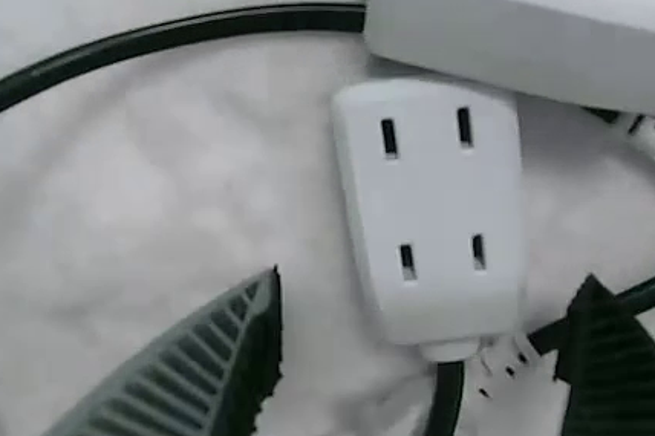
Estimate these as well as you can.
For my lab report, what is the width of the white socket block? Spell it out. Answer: three centimetres
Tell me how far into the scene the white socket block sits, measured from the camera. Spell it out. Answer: eleven centimetres
